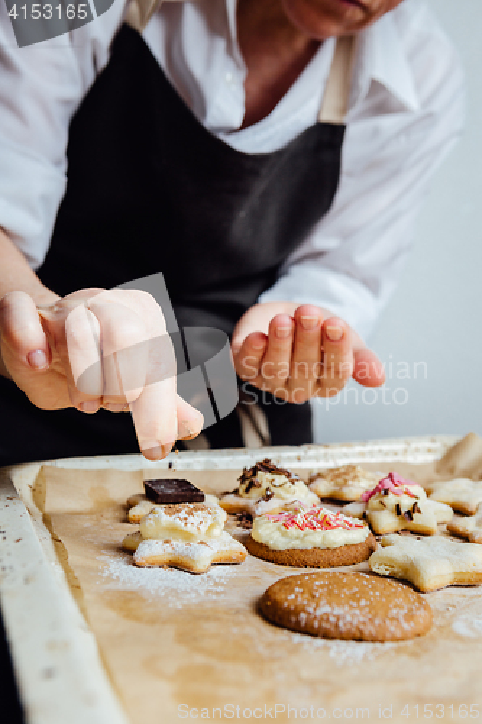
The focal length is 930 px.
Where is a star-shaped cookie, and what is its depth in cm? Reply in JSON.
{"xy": [184, 539], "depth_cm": 49.3}
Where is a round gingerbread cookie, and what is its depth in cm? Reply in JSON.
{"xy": [346, 607], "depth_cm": 42.4}
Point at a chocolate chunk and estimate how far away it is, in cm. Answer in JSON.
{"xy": [172, 491], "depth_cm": 53.5}
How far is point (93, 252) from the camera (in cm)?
64.2
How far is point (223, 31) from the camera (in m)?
0.63
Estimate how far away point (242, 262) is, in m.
0.67
